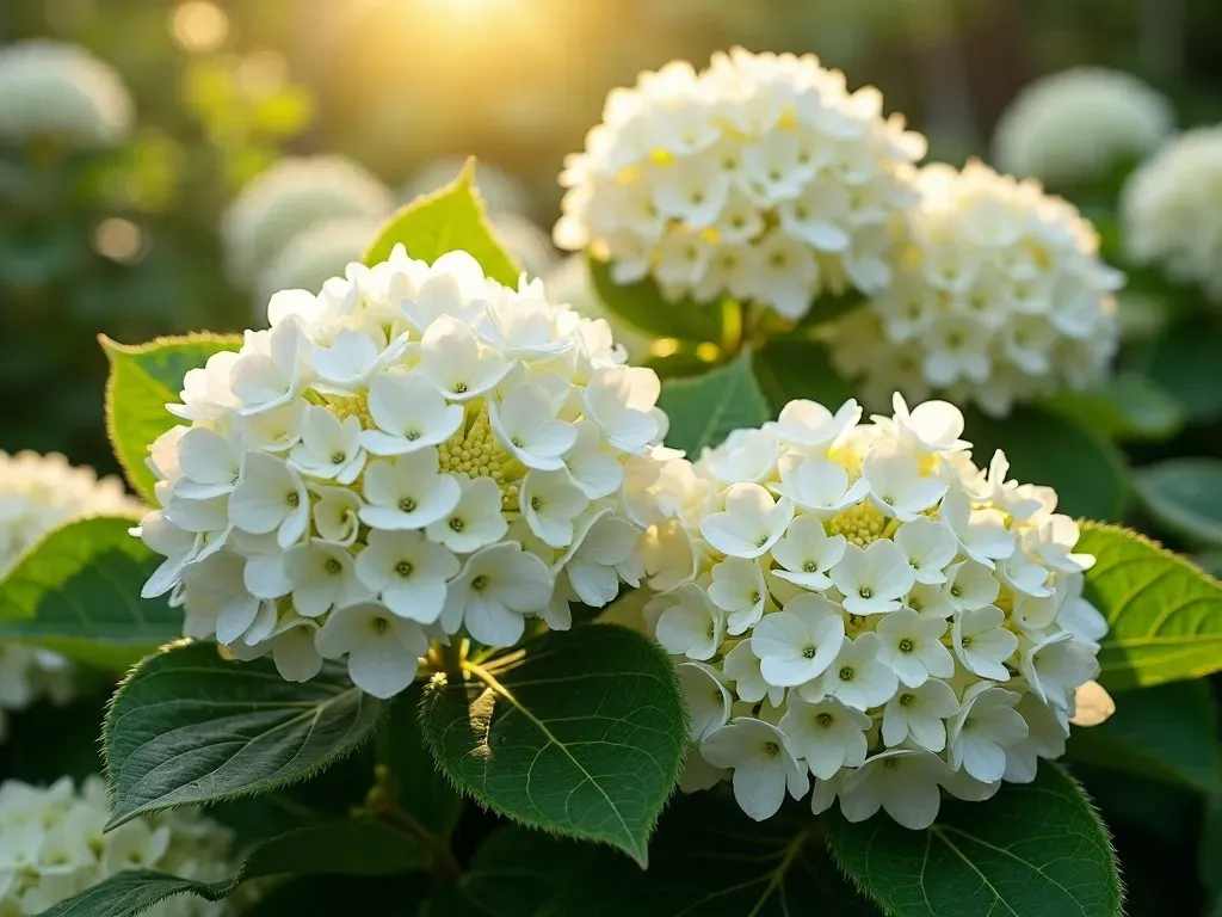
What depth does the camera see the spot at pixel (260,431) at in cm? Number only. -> 56.5
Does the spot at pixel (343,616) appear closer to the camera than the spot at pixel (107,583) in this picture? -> Yes
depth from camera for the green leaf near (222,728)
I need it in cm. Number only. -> 60.4
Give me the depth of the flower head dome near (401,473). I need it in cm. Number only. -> 55.6
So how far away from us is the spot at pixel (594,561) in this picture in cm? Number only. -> 57.6
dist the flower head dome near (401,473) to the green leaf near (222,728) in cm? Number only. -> 11.2
